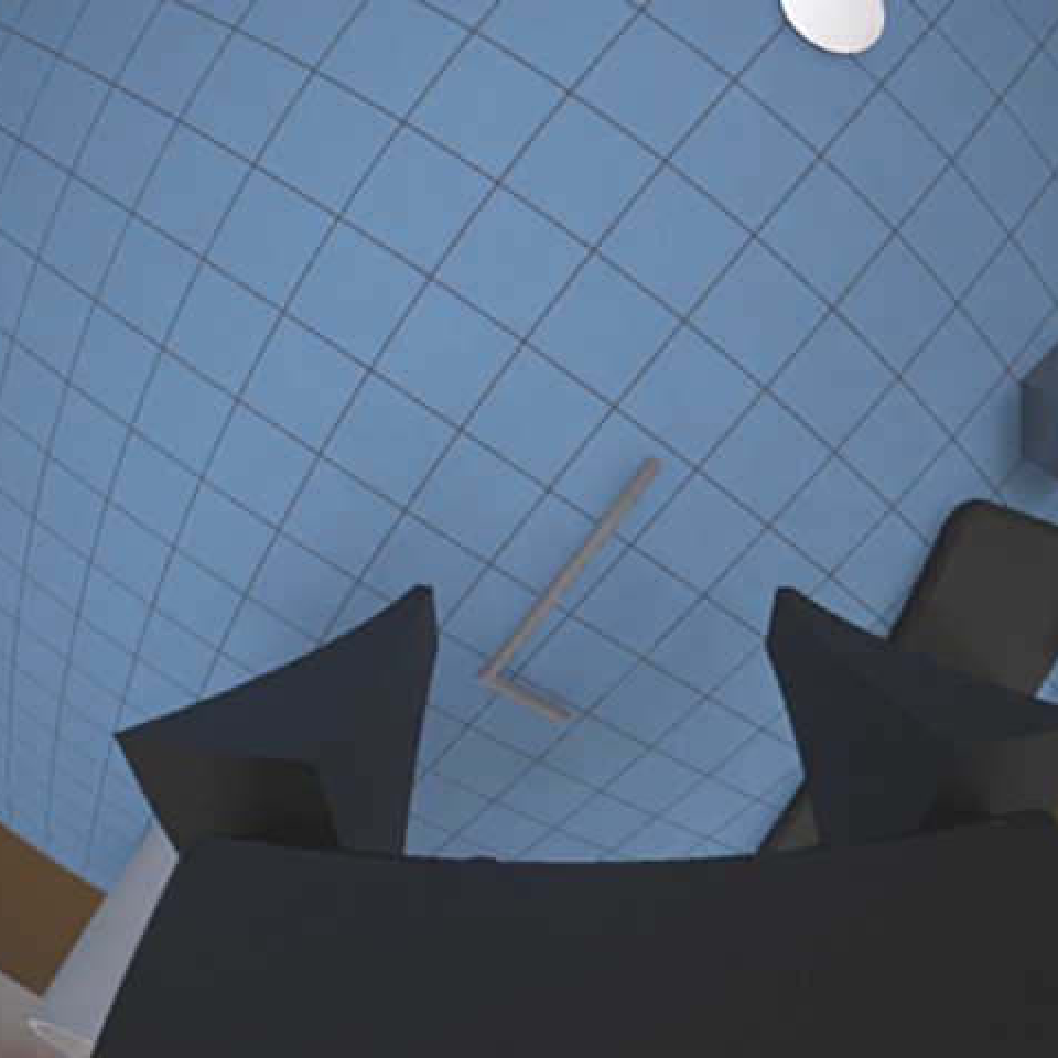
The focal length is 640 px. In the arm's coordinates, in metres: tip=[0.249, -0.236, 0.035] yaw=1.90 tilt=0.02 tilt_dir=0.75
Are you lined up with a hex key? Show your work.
Hex key: pixel (558, 589)
Going straight down, the gripper lands at: (597, 546)
Offset right in the image ≈ -0.009 m
Offset up in the image ≈ -0.012 m
Image right, in the arm's axes = (cos(yaw), sin(yaw)) = (cos(1.90), sin(1.90)) = (-0.323, 0.946)
Image up, in the arm's axes = (-sin(yaw), cos(yaw)) = (-0.946, -0.323)
Move = offset right · image right + offset up · image up = -0.009 · (-0.323, 0.946) + (-0.012) · (-0.946, -0.323) = (0.014, -0.005) m
Goal = tip + move = (0.249, -0.236) + (0.014, -0.005) = (0.263, -0.241) m
Distance to move = √(0.014² + (-0.005)²) = 0.015 m
Lined up (within 0.02 m)? 0.015 < 0.02, so yes
